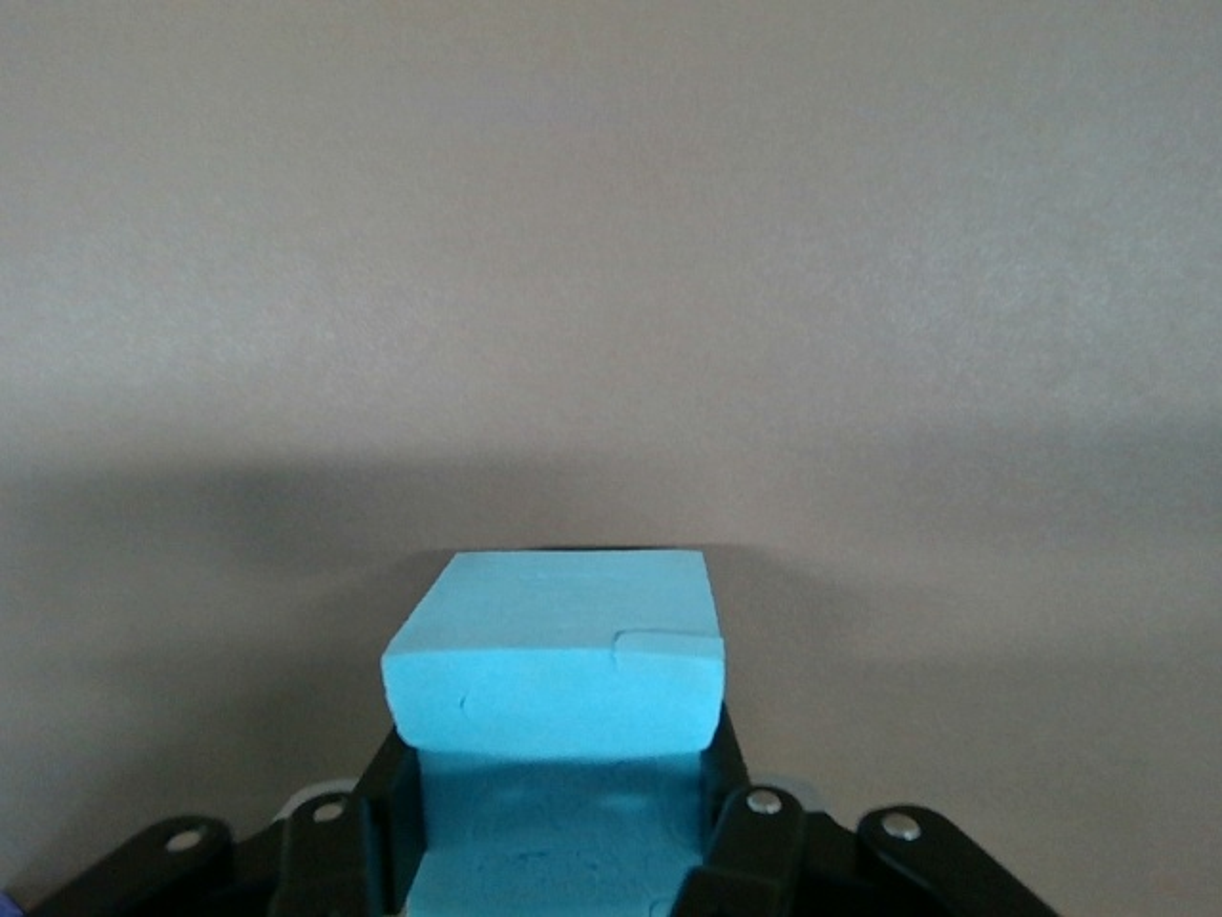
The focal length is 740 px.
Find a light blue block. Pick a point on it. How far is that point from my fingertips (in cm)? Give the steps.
Where the fingertips would meet: at (567, 730), depth ≈ 16.4 cm
Light blue block: at (537, 654), depth ≈ 12.2 cm
Ahead = object depth - fingertip depth = 12.2 - 16.4 = -4.2 cm
Right of the fingertips ≈ -0.2 cm
Down from the fingertips ≈ -2.8 cm
Total distance = √(ahead² + right² + down²) = √((-4.2)² + (-0.2)² + (-2.8)²) = 5.1 cm
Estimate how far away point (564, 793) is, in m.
0.127
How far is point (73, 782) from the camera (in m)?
0.234
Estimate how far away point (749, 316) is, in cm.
19.8
